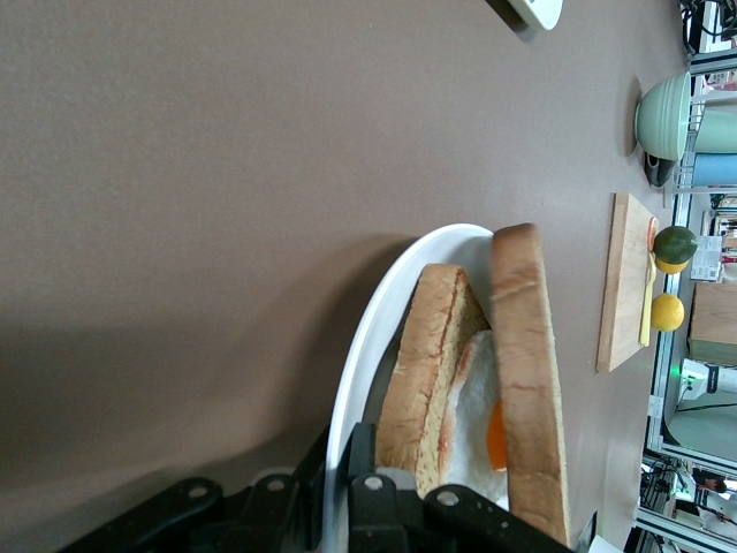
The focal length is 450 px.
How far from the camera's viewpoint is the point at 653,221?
750mm

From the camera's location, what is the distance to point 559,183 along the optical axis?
0.386m

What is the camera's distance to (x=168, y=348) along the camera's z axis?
0.125 metres

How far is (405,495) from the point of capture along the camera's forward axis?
0.397 feet

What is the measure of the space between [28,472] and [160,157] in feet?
0.269

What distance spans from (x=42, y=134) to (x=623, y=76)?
0.629 m

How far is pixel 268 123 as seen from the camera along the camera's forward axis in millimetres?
144

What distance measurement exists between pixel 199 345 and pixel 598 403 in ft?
2.055

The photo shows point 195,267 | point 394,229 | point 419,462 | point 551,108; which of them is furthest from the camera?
point 551,108

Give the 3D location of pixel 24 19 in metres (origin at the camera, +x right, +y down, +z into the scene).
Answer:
(-0.073, -0.055, 0.094)

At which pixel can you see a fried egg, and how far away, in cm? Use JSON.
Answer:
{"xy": [475, 398], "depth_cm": 19.7}

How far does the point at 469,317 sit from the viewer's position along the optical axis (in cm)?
19.3

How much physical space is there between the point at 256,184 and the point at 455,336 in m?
0.097

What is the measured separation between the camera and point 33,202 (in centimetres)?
9.8

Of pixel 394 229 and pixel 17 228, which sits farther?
pixel 394 229

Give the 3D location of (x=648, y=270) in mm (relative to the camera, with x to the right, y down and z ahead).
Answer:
(475, -20, 759)

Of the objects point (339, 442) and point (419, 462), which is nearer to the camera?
point (339, 442)

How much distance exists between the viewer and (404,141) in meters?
0.203
